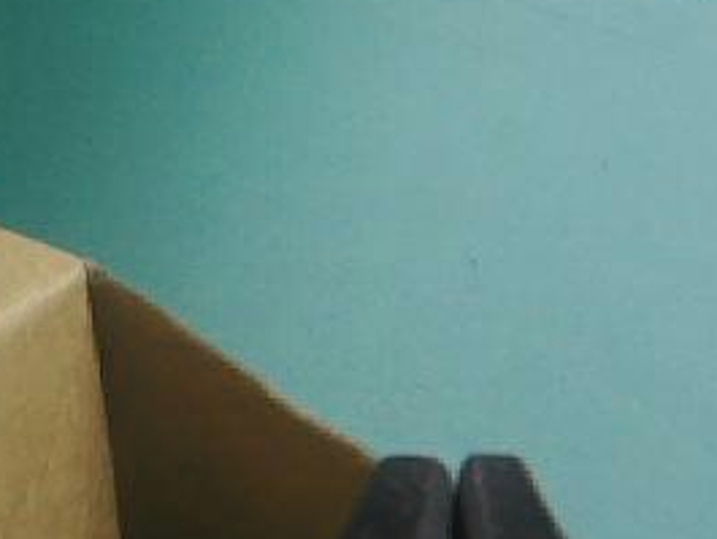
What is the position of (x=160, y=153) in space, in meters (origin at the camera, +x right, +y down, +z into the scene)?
(-0.085, -0.050, 0.581)

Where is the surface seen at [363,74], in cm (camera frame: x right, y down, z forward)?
(0.2, -9.1, 61.9)

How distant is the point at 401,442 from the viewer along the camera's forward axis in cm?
52.1

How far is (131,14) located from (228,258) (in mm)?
141

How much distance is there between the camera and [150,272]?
0.548 metres

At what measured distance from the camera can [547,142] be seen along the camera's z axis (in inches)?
24.10

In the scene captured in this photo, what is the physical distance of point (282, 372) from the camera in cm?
53.1

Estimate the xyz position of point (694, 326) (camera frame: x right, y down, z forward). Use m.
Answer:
(0.144, 0.024, 0.568)

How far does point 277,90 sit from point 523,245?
5.24 inches

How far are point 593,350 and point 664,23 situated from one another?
20.2cm

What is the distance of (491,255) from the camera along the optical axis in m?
0.574

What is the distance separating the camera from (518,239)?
1.907ft

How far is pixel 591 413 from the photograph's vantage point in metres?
0.539

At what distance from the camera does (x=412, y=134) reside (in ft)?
1.983

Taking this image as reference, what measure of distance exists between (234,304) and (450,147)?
5.09 inches

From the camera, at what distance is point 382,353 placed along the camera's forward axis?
1.775ft
